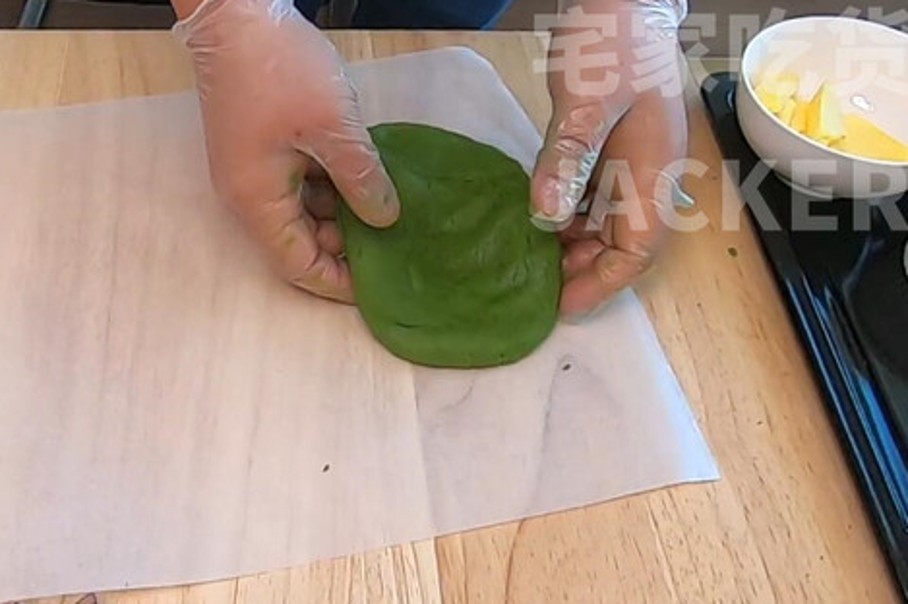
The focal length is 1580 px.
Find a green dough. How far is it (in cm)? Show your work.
Location: (454, 254)
Edge pixels: (413, 124), (486, 364)
Size in pixels = √((486 − 413)² + (364 − 124)²) = 251 px
Real size ≈ 11.7 cm
Depth = focal length × real size ÷ size in pixels = 1580 × 11.7 ÷ 251 = 73.6 cm
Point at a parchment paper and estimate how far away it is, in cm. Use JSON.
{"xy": [235, 368], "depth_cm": 71.1}
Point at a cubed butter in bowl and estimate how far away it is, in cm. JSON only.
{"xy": [854, 107], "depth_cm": 78.2}
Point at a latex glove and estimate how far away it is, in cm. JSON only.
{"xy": [610, 119], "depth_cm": 73.1}
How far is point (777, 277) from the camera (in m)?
0.75
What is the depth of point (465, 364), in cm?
71.3
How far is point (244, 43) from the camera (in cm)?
70.7
